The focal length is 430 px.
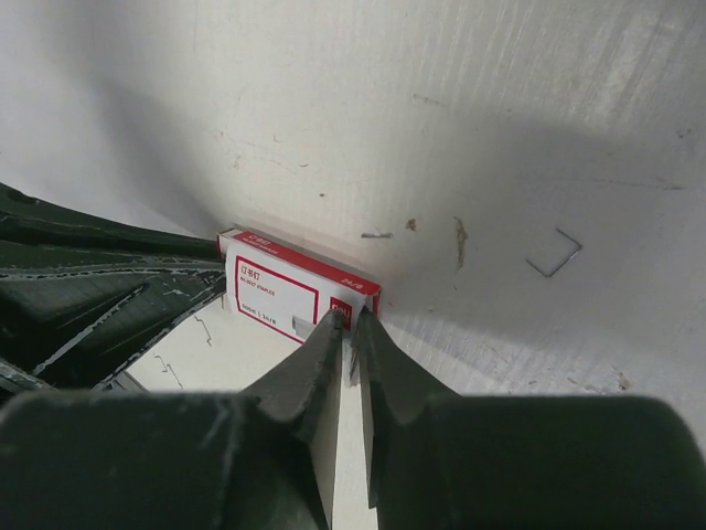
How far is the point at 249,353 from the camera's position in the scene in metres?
0.223

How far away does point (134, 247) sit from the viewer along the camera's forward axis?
169mm

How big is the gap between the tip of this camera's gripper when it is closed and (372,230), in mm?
32

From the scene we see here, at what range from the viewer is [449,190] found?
0.120m

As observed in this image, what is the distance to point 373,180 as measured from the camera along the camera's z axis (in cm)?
13.4

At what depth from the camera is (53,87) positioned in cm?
23.6

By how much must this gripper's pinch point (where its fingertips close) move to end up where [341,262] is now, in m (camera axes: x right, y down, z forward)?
(-0.003, -0.020, 0.007)

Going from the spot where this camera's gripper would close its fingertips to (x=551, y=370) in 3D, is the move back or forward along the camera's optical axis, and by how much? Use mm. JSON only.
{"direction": "back", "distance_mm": 26}

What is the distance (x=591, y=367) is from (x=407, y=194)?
0.070 meters

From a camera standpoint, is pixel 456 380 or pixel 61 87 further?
pixel 61 87

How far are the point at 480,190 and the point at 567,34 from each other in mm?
40

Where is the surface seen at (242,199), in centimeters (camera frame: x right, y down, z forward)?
(-4.6, -2.8, 17.6)

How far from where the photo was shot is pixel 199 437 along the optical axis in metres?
0.032

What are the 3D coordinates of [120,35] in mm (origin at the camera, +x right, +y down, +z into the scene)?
(-100, -99, 181)

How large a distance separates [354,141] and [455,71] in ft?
0.123

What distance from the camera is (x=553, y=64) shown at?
9.4cm

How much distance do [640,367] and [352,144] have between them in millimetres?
100

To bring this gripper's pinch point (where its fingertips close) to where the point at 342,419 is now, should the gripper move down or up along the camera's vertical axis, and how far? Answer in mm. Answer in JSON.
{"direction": "down", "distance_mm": 51}

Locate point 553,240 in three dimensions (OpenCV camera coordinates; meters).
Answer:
(0.050, -0.007, 0.109)

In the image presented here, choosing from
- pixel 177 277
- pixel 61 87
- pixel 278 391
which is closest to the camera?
pixel 278 391

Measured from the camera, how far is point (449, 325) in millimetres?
139

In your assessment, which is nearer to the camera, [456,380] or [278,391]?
[278,391]

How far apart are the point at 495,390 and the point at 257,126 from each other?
0.122 meters

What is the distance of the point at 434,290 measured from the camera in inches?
5.39

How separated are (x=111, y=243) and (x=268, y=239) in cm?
6.0

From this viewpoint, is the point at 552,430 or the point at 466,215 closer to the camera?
the point at 552,430

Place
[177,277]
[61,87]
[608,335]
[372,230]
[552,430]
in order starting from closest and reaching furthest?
[552,430]
[608,335]
[372,230]
[177,277]
[61,87]
